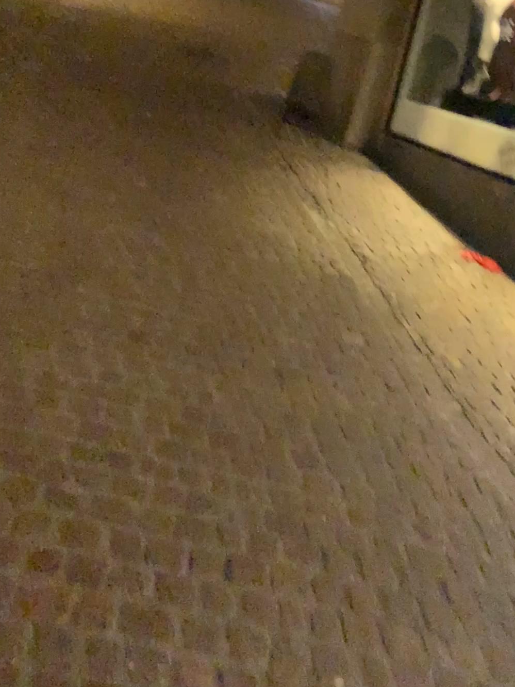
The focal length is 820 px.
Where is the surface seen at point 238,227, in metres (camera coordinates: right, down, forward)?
(-0.10, -0.60, 4.27)

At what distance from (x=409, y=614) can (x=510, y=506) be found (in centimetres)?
73

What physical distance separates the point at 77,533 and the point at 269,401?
99cm

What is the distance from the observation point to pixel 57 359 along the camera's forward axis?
262cm

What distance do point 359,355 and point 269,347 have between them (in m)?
0.39

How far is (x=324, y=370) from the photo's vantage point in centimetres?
311

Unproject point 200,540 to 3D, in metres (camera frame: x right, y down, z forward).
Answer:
(-0.14, 0.48, 2.05)

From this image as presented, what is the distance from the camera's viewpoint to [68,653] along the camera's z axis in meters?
1.63

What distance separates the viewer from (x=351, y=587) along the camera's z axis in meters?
2.06

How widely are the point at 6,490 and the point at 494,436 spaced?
176cm

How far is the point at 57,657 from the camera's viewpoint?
1616 millimetres

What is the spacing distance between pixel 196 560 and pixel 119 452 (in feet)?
1.41

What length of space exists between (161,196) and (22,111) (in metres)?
1.23

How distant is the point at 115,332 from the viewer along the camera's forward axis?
289 centimetres

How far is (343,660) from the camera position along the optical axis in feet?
6.02

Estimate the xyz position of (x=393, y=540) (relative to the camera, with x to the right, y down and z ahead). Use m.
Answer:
(0.38, 0.54, 2.28)

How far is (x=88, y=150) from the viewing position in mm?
4650

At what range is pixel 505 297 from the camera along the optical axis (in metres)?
4.36
